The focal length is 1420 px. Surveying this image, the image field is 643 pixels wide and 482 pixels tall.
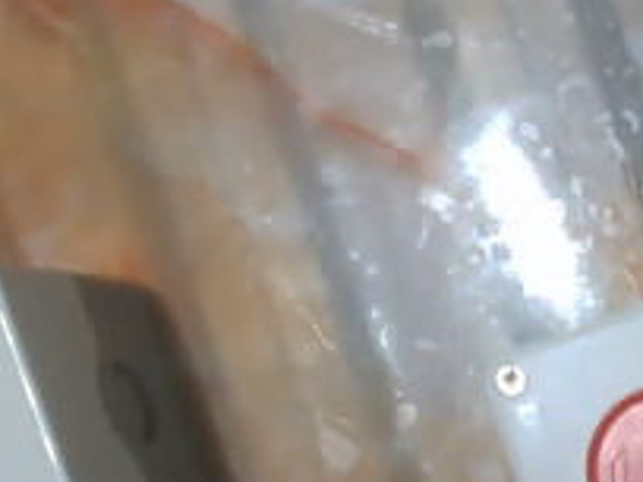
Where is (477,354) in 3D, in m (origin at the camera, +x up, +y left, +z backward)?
(-0.031, -0.042, -0.390)

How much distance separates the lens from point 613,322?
314mm

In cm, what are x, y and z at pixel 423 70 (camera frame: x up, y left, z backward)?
(4.7, -2.8, -39.9)

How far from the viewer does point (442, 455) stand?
1.282 feet

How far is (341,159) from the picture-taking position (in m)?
0.40

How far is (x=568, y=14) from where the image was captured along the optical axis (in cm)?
38.9

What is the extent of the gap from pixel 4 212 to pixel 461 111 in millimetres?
133

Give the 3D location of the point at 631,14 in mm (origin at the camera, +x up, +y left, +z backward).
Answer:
(63, -84, -385)

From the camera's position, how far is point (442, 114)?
0.40m

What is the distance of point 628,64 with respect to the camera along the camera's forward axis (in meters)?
0.38

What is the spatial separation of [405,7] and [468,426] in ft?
0.39

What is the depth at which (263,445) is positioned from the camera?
1.327 feet

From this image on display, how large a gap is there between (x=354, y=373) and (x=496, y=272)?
1.91 inches

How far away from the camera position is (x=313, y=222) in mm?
405

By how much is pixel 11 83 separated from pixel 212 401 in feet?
0.35

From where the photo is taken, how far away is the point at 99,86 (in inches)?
16.69

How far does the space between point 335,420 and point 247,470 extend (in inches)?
1.12
